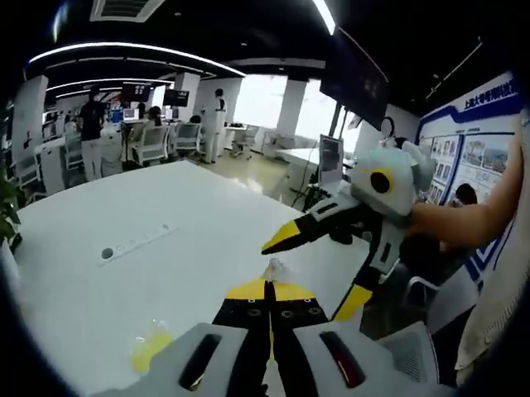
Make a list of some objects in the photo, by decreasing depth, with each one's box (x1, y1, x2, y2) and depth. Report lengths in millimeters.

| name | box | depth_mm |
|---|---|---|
| white office chair | [231, 126, 259, 160] | 4458 |
| white office chair | [173, 122, 201, 157] | 2799 |
| computer monitor | [163, 89, 190, 107] | 2658 |
| computer monitor | [123, 108, 139, 121] | 2110 |
| white desk | [277, 147, 320, 192] | 2098 |
| white office chair | [132, 126, 168, 165] | 2019 |
| computer monitor | [320, 28, 389, 131] | 574 |

